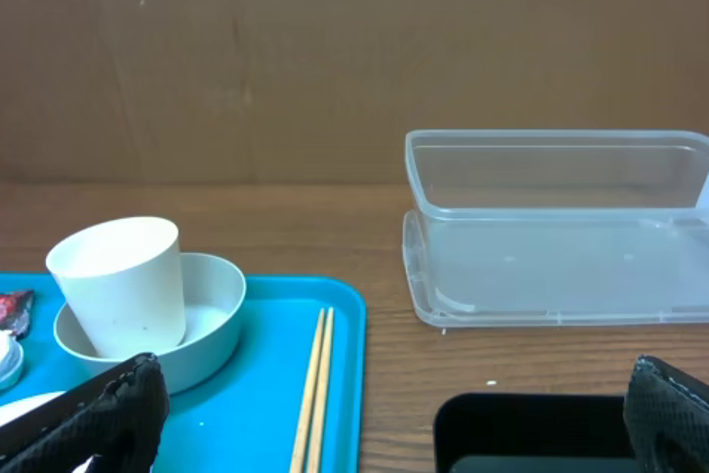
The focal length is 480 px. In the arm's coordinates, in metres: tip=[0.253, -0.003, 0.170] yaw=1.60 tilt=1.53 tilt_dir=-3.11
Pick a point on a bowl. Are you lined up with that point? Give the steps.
Bowl: at (214, 281)
Where the gripper would land if lowered vertically: below the image
Offset right in the image ≈ -0.142 m
Offset up in the image ≈ 0.241 m
Image right, in the arm's axes = (cos(yaw), sin(yaw)) = (cos(1.60), sin(1.60)) = (-0.029, 1.000)
Image up, in the arm's axes = (-sin(yaw), cos(yaw)) = (-1.000, -0.029)
Move = offset right * image right + offset up * image up = -0.142 * (-0.029, 1.000) + 0.241 * (-1.000, -0.029) = (-0.237, -0.149) m
Goal = tip + move = (0.253, -0.003) + (-0.237, -0.149) = (0.016, -0.152) m
Distance to move = sqrt((-0.237)^2 + (-0.149)^2) = 0.280 m
Lined up (within 0.02 m)? 0.280 >= 0.02, so no
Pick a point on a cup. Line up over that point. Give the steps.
Cup: at (146, 322)
Where the gripper would land if lowered vertically: below the image
Offset right in the image ≈ -0.159 m
Offset up in the image ≈ 0.170 m
Image right, in the arm's axes = (cos(yaw), sin(yaw)) = (cos(1.60), sin(1.60)) = (-0.029, 1.000)
Image up, in the arm's axes = (-sin(yaw), cos(yaw)) = (-1.000, -0.029)
Move = offset right * image right + offset up * image up = -0.159 * (-0.029, 1.000) + 0.170 * (-1.000, -0.029) = (-0.165, -0.164) m
Goal = tip + move = (0.253, -0.003) + (-0.165, -0.164) = (0.088, -0.167) m
Distance to move = sqrt((-0.165)^2 + (-0.164)^2) = 0.233 m
Lined up already (within 0.02 m)? 0.233 >= 0.02, so no
